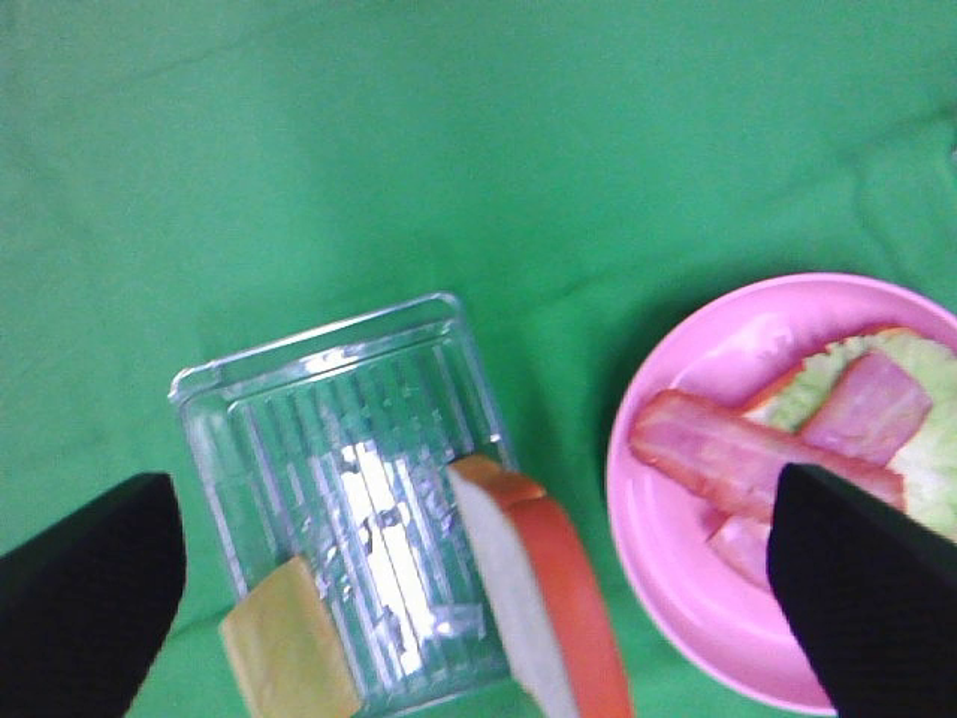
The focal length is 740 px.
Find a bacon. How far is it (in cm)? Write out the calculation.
Pixel: (728, 459)
Edges: (749, 515), (781, 431)
Size in the image = sqrt((781 - 749)**2 + (515 - 431)**2) = 90 px
Actual size ~ 4.2 cm
Depth = focal length * actual size / size in the image = 740 * 4.2 / 90 = 34.5 cm
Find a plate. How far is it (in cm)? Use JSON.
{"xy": [742, 340], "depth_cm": 37.4}
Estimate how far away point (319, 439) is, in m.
0.369
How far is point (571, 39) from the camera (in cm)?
38.9
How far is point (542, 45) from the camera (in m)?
0.388
